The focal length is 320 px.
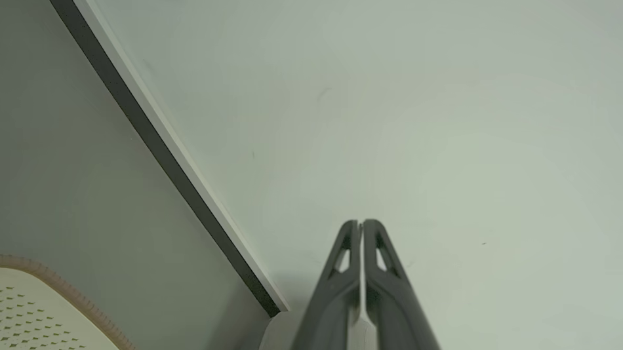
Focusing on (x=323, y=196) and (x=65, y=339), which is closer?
(x=65, y=339)

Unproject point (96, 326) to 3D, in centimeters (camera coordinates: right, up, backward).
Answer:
(-23.9, -16.9, -36.4)

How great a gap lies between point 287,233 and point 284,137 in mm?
240

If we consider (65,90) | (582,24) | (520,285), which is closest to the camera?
(582,24)

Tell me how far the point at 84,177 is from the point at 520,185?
76.7 centimetres

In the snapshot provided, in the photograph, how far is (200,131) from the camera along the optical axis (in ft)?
2.13

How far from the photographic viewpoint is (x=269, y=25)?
1.733 ft

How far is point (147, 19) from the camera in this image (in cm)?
56.3

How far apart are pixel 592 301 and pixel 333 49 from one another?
2.750ft

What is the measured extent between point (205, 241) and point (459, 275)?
60.3 cm

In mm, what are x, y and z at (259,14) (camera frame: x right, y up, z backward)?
(-78, 246, -523)

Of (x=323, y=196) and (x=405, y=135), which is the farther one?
(x=323, y=196)

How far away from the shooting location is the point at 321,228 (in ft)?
2.35

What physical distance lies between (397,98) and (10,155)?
0.57m

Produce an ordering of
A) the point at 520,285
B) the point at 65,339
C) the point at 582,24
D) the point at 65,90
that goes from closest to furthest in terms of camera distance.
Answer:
the point at 65,339, the point at 582,24, the point at 65,90, the point at 520,285

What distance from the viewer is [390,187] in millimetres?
629

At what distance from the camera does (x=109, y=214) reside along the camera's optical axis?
575 mm

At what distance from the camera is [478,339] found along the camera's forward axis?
0.81 metres

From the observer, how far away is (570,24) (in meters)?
0.43

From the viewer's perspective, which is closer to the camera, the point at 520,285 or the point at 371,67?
the point at 371,67

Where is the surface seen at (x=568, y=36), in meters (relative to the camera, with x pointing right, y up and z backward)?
(0.383, 0.211, -0.442)

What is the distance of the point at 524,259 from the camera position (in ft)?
2.13

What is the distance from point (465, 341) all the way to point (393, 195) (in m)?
0.54
